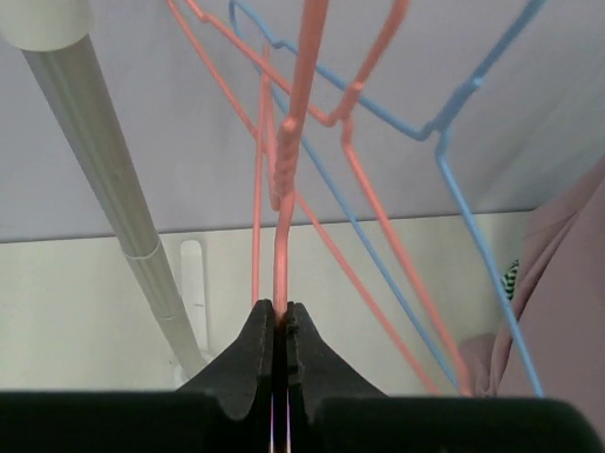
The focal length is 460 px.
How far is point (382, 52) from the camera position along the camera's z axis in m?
0.406

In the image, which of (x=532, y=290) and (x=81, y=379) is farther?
(x=81, y=379)

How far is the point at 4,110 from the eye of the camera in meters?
0.424

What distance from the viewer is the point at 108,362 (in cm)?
55.1

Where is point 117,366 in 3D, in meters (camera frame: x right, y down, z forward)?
(-0.229, 0.174, 0.549)

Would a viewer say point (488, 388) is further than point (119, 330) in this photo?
No

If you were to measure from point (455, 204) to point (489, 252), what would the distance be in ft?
0.272

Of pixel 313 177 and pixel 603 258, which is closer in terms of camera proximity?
pixel 603 258

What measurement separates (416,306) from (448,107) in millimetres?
263

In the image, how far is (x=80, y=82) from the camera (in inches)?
5.59

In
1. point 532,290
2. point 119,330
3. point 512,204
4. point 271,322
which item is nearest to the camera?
point 271,322

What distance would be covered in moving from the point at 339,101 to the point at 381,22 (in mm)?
90

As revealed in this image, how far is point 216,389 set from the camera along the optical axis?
75 mm

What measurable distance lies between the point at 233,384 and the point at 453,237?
63.4 cm

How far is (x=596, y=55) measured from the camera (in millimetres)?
447

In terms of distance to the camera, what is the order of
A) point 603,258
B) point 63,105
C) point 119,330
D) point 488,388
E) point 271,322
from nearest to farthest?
1. point 271,322
2. point 63,105
3. point 603,258
4. point 488,388
5. point 119,330

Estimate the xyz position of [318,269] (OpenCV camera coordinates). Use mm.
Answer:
(22, 60, 630)

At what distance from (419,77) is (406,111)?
45 millimetres

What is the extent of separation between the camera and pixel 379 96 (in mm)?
462

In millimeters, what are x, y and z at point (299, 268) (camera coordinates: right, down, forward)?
(-4, 59, 630)

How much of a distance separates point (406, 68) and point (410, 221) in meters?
0.287

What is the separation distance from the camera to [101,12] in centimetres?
35.2

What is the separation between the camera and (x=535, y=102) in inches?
19.49
